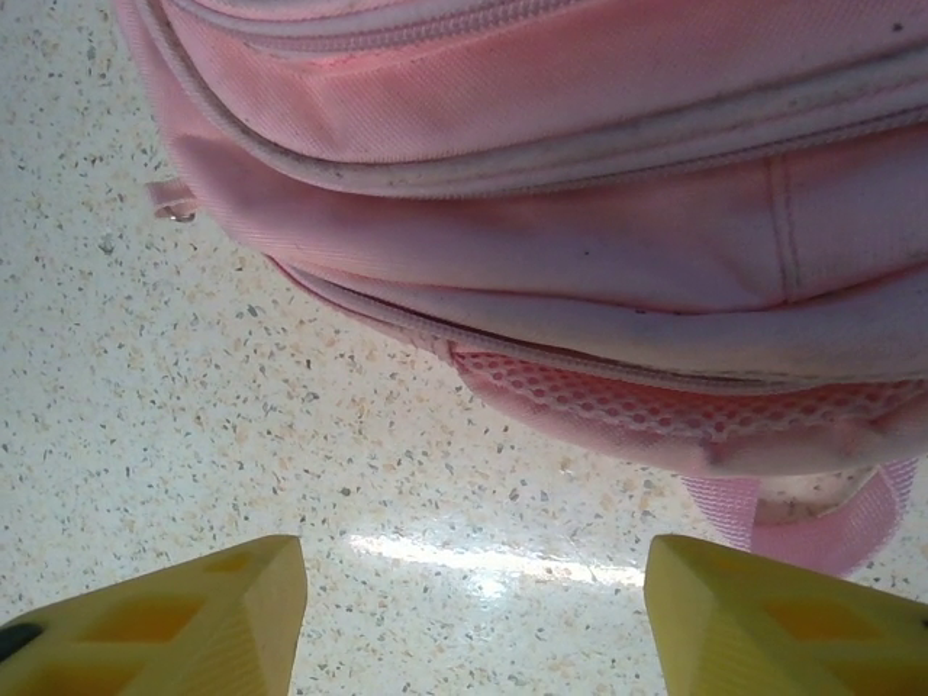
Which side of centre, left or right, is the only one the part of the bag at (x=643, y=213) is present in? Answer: Right.
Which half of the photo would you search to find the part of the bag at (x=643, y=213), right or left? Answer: Right.
